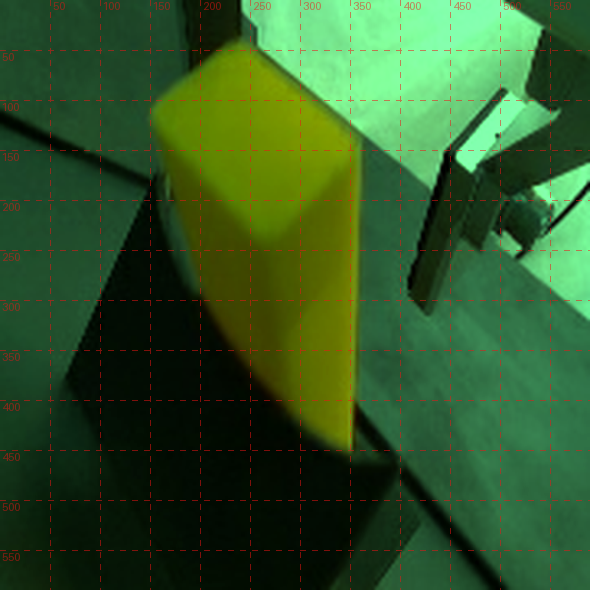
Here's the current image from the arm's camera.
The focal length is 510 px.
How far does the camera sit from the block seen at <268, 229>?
approx. 0.112 m
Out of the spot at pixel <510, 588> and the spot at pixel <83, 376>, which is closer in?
the spot at pixel <83, 376>
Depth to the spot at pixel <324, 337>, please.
approx. 0.150 m
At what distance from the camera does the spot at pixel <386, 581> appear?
approx. 0.256 m
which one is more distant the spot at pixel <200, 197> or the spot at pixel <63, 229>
the spot at pixel <63, 229>
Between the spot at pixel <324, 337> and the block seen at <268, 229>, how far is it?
approx. 0.045 m
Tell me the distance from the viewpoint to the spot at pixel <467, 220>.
approx. 0.112 m
